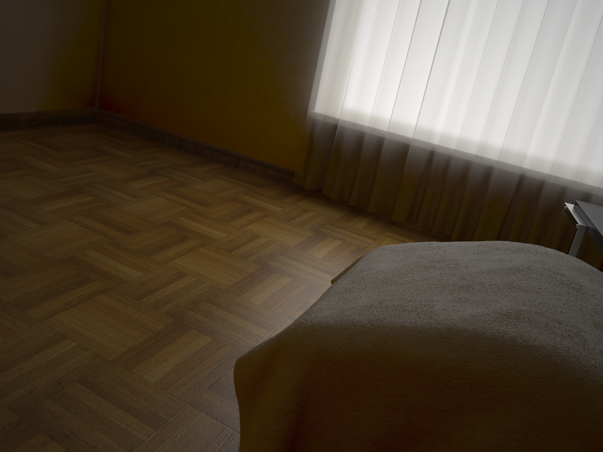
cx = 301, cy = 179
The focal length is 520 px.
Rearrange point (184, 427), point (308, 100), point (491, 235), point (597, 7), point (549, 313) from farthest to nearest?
point (308, 100), point (491, 235), point (597, 7), point (184, 427), point (549, 313)

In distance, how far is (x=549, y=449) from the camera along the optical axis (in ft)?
2.64

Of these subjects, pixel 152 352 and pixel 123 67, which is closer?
pixel 152 352

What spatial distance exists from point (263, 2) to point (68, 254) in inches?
73.3

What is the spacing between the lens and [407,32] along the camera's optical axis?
2.64 metres

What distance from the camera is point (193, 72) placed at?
3.34 meters

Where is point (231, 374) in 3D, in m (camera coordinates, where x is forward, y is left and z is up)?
(1.40, 0.19, -0.53)

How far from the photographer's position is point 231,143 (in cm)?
330

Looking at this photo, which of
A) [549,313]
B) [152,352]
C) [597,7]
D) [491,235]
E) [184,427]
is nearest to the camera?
[549,313]

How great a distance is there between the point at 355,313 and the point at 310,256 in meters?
1.23

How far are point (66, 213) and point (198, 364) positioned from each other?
1093 mm

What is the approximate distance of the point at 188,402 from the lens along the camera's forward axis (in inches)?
50.1

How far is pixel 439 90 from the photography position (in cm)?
258

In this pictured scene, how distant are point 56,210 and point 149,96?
1511 mm

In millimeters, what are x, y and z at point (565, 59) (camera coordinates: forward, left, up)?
(2347, -1192, 542)

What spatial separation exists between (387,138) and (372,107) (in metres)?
0.19

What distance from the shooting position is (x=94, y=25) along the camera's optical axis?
139 inches

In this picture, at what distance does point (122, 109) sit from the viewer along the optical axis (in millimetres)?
3660

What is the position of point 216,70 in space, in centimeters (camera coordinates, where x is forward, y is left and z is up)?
(326, 53, 68)

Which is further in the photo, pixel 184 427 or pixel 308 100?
pixel 308 100

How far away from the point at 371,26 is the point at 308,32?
42 centimetres

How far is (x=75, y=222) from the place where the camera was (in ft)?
6.94
